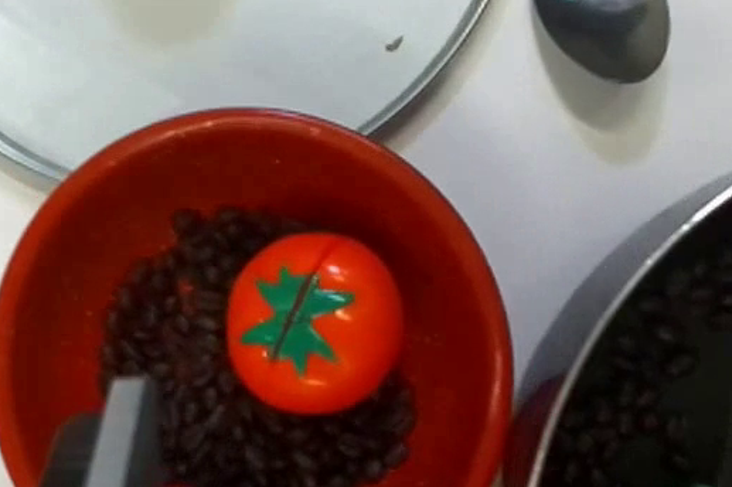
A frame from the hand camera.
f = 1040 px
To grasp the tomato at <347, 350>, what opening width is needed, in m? 0.057 m
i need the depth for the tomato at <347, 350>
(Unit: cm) 32.2 cm
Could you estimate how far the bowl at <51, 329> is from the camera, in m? 0.354 m
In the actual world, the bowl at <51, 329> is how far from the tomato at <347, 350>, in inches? 4.0 in
